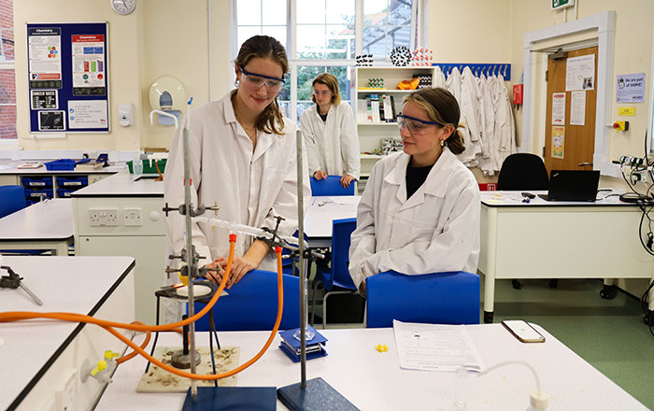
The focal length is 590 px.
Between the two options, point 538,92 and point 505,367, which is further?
point 538,92

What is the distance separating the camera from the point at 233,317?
1.83m

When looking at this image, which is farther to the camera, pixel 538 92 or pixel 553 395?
pixel 538 92

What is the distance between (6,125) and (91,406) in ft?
20.2

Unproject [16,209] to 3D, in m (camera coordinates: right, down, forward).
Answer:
(-1.99, 0.03, 3.80)

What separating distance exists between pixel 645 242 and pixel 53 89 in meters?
5.61

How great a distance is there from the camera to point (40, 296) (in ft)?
4.36

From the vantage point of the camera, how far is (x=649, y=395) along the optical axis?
276 centimetres

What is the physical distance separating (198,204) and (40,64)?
5051 mm

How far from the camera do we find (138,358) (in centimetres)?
149

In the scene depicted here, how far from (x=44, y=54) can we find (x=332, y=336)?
18.6ft

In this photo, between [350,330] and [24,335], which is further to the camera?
[350,330]

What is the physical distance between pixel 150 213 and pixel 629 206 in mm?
2829

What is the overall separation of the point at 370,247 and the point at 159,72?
15.6ft

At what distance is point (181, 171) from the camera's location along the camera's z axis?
193 cm

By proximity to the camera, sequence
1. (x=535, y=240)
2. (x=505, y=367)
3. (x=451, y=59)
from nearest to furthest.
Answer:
(x=505, y=367) → (x=535, y=240) → (x=451, y=59)

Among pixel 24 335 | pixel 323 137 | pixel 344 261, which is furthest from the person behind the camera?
pixel 323 137

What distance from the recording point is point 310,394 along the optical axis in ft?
4.27

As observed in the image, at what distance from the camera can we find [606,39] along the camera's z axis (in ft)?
14.3

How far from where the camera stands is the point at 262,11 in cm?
657

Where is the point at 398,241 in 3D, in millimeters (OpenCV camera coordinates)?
(271, 136, 2244)

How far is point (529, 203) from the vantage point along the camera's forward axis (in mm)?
3625

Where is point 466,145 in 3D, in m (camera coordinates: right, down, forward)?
(1.44, -0.62, 6.11)
